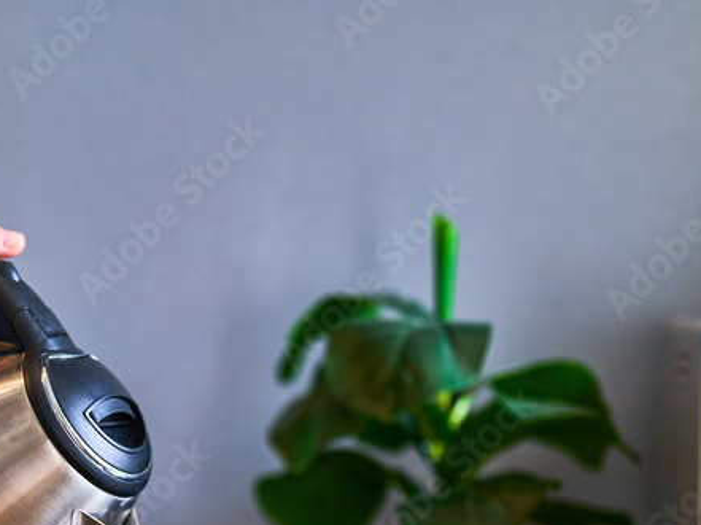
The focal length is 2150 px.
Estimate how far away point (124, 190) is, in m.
1.323
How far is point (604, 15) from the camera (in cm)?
132.4
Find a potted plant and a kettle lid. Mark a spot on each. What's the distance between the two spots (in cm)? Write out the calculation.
Potted plant: pixel (437, 516), depth ~ 119.7 cm
Kettle lid: pixel (91, 420), depth ~ 98.8 cm
Difference in the image plane ~ 18.1 cm
Depth difference = 119.7 - 98.8 = 20.9 cm
Total distance = sqrt(difference in the image plane**2 + depth difference**2) = sqrt(18.1**2 + 20.9**2) = 27.6 cm
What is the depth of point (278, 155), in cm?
132.5
